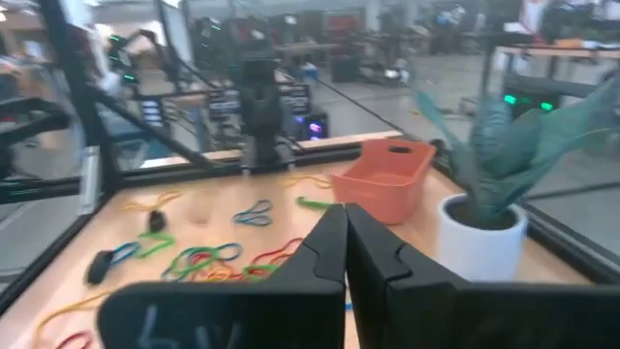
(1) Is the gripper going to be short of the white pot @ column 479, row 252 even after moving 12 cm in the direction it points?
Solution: Yes.
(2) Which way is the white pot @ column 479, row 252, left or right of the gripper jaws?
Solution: My answer: right.
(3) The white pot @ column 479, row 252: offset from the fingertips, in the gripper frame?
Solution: Shift 19.4 cm right, 16.6 cm down and 22.2 cm forward.
